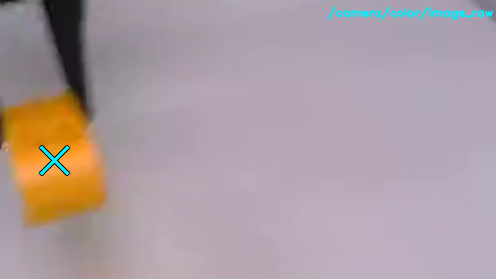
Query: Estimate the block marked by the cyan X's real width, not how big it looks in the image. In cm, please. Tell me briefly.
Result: Roughly 3.2 cm.
